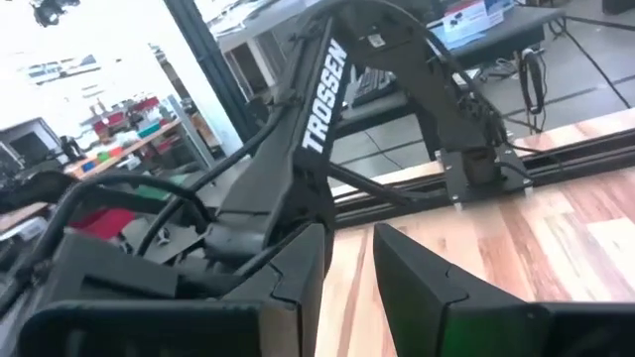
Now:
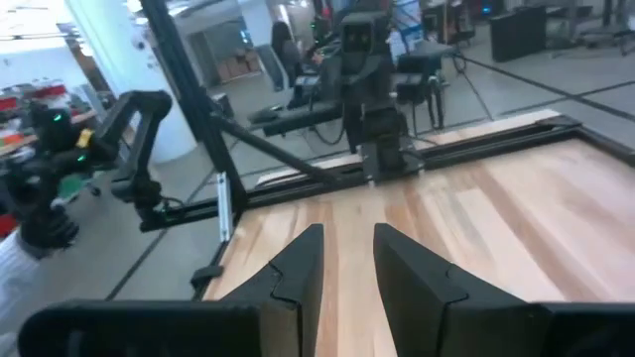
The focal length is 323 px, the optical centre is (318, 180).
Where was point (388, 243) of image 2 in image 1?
on the gripper
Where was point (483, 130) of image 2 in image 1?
[620, 123]
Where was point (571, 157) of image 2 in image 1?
out of view
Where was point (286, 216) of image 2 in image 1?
[353, 245]
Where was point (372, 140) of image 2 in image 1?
[456, 149]
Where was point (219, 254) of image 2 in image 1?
hidden
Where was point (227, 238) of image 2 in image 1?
hidden
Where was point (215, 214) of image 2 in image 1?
hidden
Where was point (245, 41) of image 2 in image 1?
hidden
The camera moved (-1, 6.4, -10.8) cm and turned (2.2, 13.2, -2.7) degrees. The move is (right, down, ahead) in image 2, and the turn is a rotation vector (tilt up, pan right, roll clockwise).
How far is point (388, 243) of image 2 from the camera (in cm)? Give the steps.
In image 1: it moves with the camera, so can't triangulate
Depth ≈ 8.8 cm
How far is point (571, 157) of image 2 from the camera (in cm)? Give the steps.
In image 1: out of view, so can't triangulate
Depth ≈ 58.5 cm
